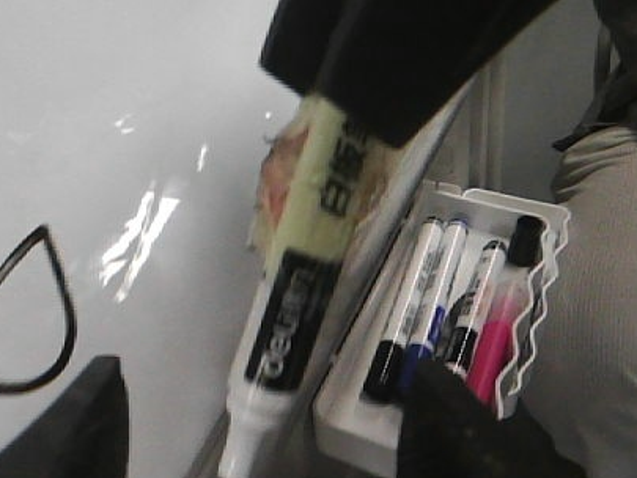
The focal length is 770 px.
**Question:** What is the distance between the camera and the spot at pixel (283, 352), in meters? Digits only.
**Answer:** 0.155

**Question:** Give me the range from the camera to the spot at pixel (633, 43). Answer in meters. Digits only.
**Answer:** 0.786

**Question:** Guess how far the spot at pixel (405, 456) is from the lens. Answer in meters. Digits only.
**Answer:** 0.110

